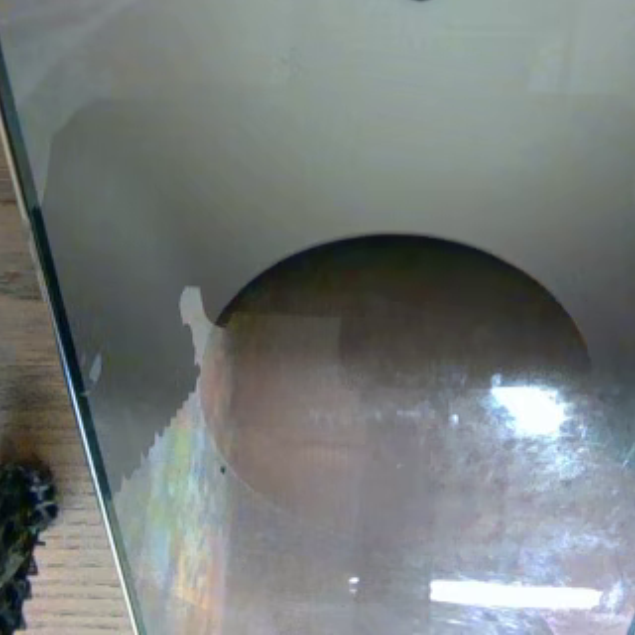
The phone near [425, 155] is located 0.057 metres from the end effector's fingertips.
